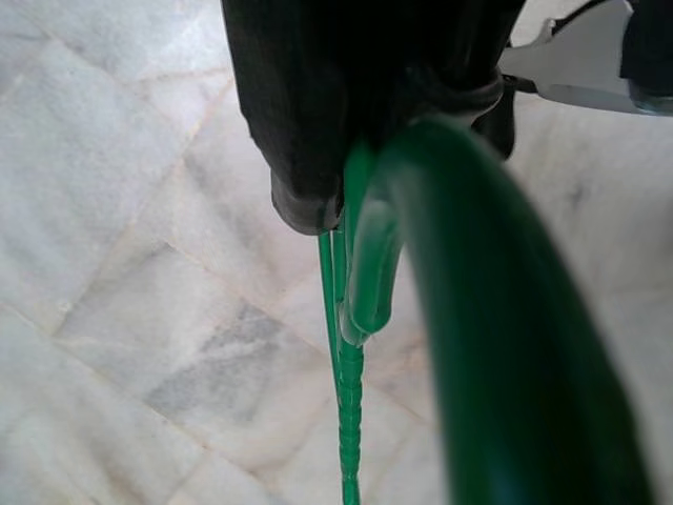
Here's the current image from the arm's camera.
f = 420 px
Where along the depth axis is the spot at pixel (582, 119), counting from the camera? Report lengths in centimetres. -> 61.6 centimetres
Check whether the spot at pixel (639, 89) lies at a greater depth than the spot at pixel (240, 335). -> Nope
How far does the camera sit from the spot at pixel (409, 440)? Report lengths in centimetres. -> 69.0 centimetres
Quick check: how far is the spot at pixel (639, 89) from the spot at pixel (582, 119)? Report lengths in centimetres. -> 34.8 centimetres
